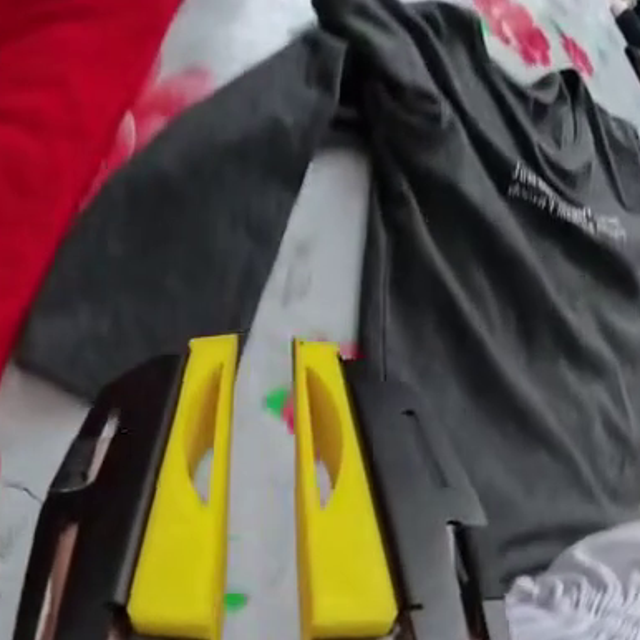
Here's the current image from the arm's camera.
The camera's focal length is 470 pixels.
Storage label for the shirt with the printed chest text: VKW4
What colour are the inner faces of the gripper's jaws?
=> Bright yellow
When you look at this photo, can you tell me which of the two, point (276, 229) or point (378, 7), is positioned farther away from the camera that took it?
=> point (378, 7)
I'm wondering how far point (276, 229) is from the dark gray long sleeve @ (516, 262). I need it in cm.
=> 21.4
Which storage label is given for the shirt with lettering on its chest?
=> VKW4
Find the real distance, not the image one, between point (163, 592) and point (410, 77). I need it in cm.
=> 36.8
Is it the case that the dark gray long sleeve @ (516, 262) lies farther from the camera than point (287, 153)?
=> yep
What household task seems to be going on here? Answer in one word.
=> Folding
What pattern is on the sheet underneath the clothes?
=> It has a floral print on a pale background.
